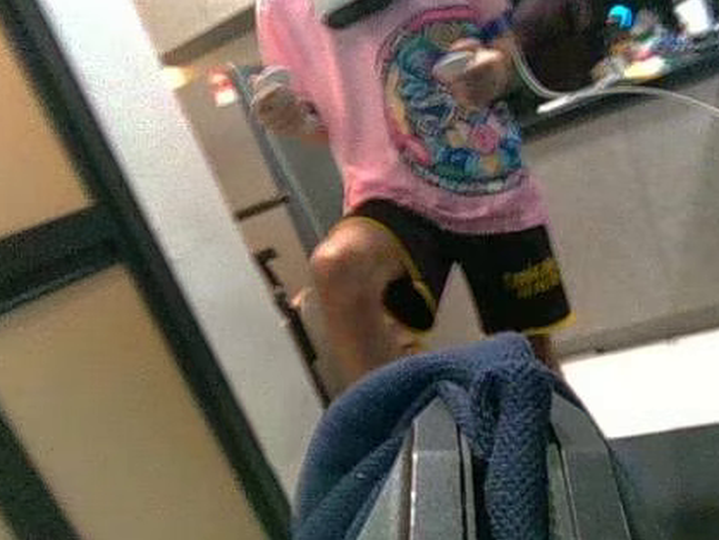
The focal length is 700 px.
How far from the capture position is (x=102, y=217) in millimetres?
1092

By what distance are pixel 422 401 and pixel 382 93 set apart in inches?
46.32

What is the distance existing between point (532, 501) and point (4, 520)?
963 mm

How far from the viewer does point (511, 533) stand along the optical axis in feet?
0.244

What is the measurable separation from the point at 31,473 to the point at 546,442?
0.970 meters

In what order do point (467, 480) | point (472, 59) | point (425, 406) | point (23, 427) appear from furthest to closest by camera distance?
point (472, 59)
point (23, 427)
point (425, 406)
point (467, 480)

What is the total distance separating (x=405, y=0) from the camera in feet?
4.007

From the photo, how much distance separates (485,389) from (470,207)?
1.135 meters

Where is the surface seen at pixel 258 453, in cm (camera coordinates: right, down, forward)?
(-17.2, 31.3, 118.4)

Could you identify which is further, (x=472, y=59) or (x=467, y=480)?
(x=472, y=59)

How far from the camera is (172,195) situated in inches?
47.15

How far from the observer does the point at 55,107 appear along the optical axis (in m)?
1.073

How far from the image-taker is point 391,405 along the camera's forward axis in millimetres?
108

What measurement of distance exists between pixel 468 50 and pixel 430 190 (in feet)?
0.791

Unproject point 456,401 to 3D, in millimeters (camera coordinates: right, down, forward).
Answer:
(14, 19, 97)

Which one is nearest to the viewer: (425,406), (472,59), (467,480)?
(467,480)

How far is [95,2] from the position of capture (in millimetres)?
1173

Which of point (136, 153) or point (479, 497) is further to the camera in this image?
point (136, 153)

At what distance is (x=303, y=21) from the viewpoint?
129.8 cm

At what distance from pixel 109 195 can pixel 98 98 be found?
0.152 meters

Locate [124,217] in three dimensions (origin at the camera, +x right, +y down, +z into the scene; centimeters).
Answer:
(-35.9, -7.9, 110.4)

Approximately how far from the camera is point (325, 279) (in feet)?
3.194

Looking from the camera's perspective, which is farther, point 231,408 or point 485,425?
point 231,408
